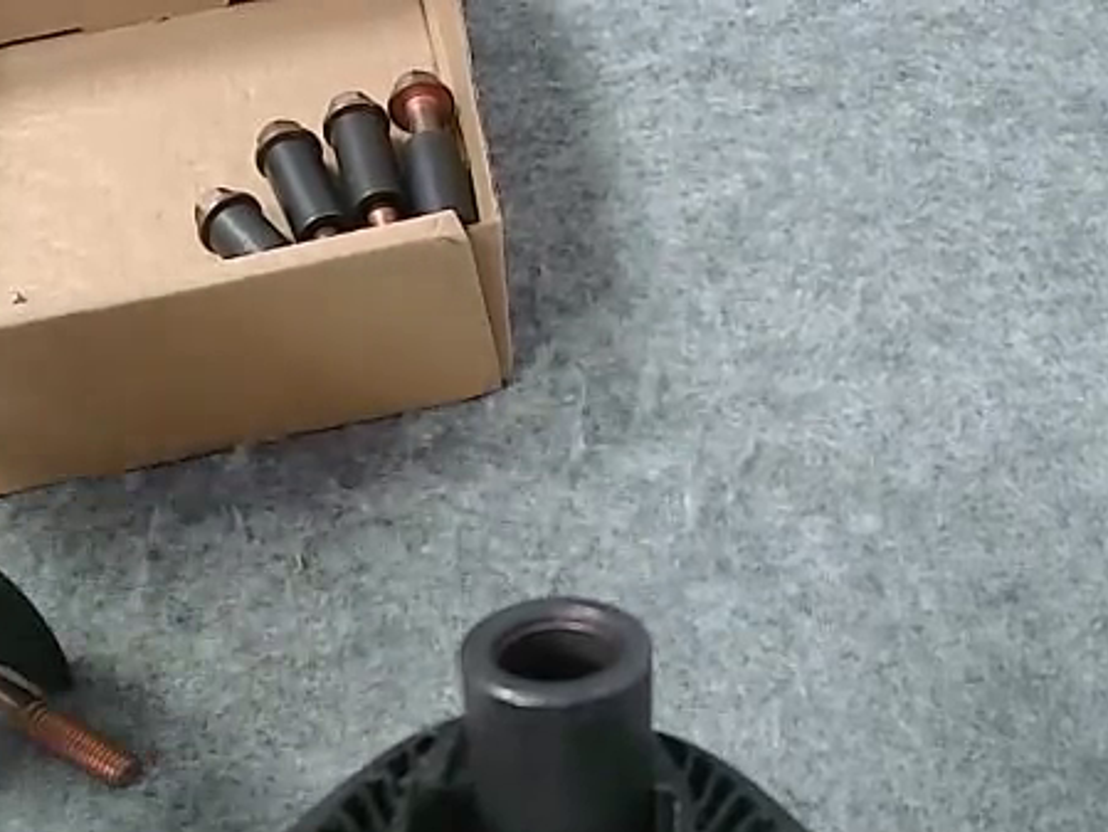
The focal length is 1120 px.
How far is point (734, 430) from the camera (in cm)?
29.3
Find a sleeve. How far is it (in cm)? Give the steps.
Location: (558, 707)
Opposite edges: (472, 789), (659, 774)
Size in pixels = sqrt((659 - 472)^2 + (789 - 774)^2) = 188 px
Actual size ≈ 2.0 cm
Distance from the camera = focal length * actual size / size in pixels = 1120 * 2.0 / 188 = 11.9 cm
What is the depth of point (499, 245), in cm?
26.3
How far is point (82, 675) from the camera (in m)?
0.28
